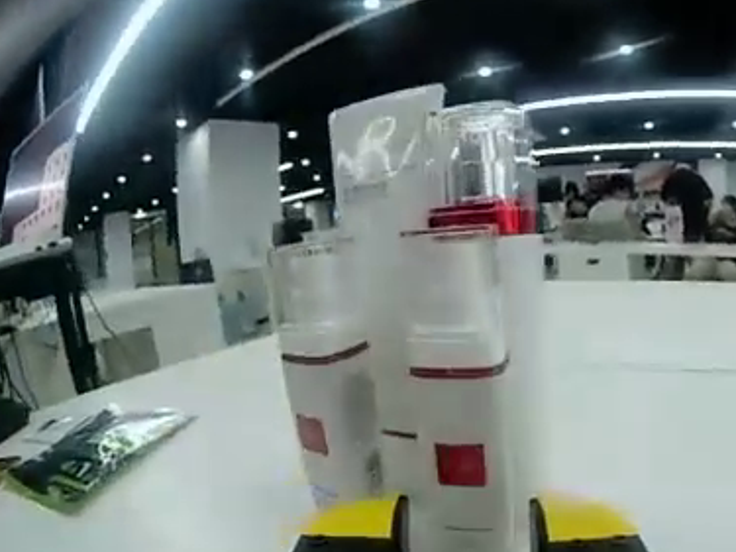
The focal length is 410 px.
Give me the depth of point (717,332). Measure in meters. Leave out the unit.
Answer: 0.341
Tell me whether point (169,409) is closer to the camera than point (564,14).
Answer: Yes.
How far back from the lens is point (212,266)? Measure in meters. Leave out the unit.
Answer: 4.267
